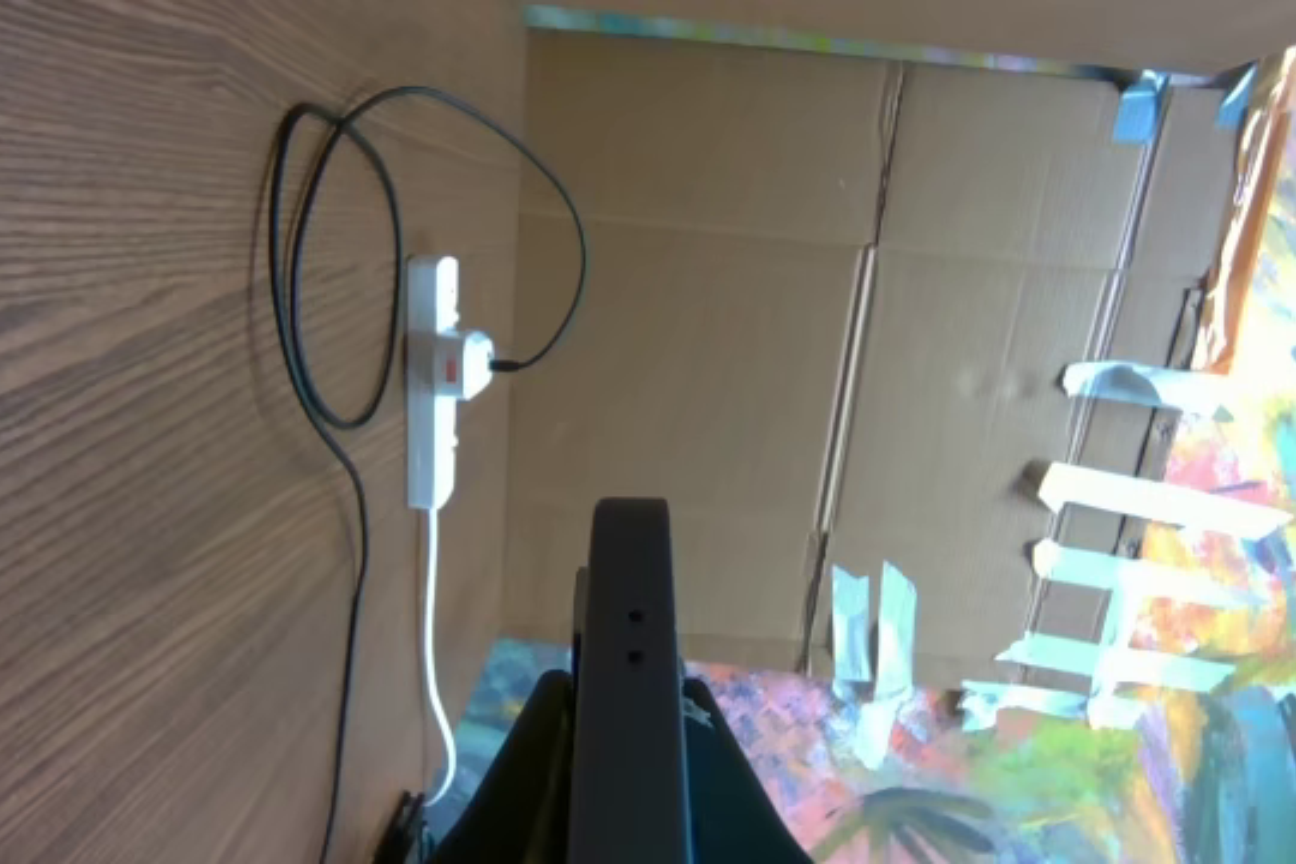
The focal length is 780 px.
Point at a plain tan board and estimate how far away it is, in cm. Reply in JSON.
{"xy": [1201, 37], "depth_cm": 71.3}
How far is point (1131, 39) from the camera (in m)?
0.743
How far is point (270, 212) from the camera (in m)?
0.385
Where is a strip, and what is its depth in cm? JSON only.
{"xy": [1083, 488], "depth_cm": 100.8}
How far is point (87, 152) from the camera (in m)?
0.265
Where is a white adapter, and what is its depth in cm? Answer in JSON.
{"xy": [450, 351], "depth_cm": 59.4}
